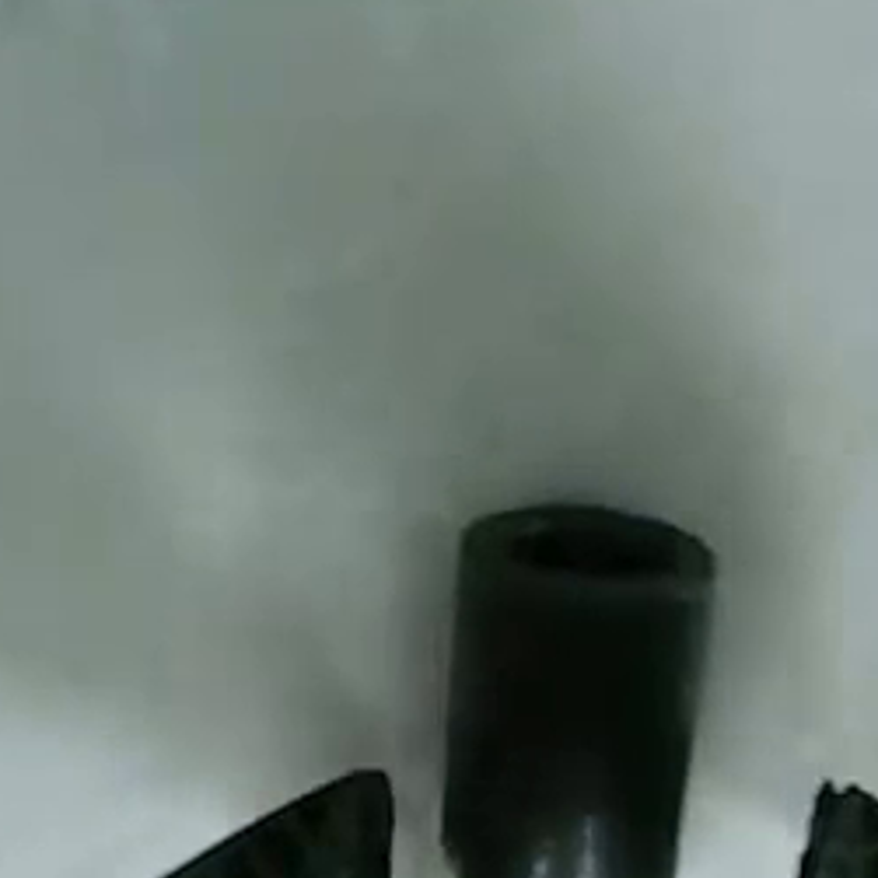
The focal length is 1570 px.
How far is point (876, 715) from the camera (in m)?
0.129
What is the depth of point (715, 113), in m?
0.111
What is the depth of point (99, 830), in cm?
12.7
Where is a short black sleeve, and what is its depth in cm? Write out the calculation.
Location: (568, 764)
Endpoints: (446, 753), (686, 780)
Apparent size = √((686 - 446)² + (780 - 753)²) = 242 px
Actual size ≈ 1.7 cm
Depth = focal length × actual size / apparent size = 1570 × 1.7 / 242 = 11.0 cm
